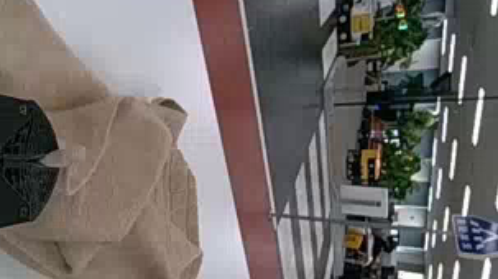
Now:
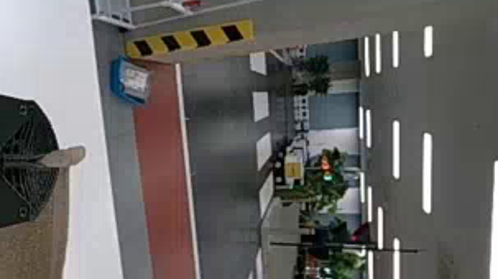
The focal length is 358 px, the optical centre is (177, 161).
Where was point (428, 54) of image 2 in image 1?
out of view
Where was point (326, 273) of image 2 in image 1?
[393, 134]
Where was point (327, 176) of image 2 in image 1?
[402, 25]
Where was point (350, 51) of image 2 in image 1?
out of view
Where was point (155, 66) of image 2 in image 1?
out of view
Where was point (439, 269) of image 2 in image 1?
out of view
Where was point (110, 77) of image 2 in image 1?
out of view
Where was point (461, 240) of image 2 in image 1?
out of view
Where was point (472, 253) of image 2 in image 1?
out of view
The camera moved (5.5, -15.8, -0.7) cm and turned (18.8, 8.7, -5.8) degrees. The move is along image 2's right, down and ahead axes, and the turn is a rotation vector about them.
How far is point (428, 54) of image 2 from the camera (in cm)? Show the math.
In image 1: out of view, so can't triangulate
Depth ~ 534.6 cm
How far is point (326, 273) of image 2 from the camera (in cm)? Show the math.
In image 1: (393, 134)
Lens distortion: small
Corrected for the turn = (393, 134) rotated by (-18.8, -8.7, 5.8) degrees = (327, 270)
Disparity in y = 270 - 273 = -3 px, too small to triangulate
Depth ~ 1189.9 cm
